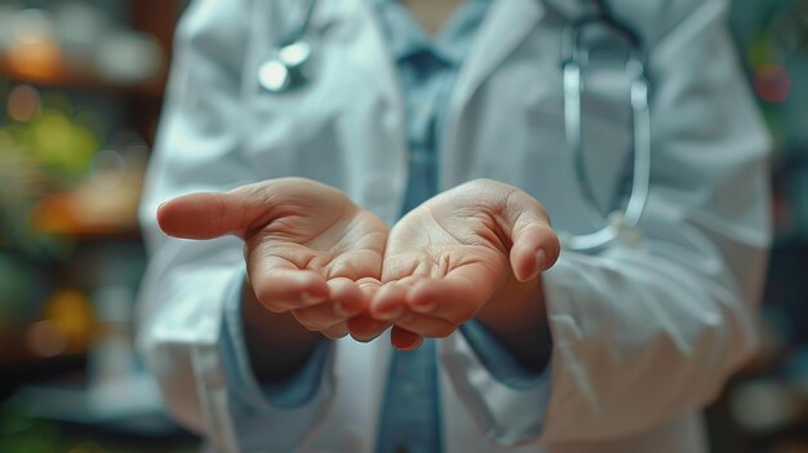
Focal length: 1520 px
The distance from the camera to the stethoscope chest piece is 1138mm.
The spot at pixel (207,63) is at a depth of 1215mm.
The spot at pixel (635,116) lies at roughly 1118mm from the camera.
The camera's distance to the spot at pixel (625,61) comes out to 1141mm.
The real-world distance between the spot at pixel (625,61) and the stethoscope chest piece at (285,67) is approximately 255mm.
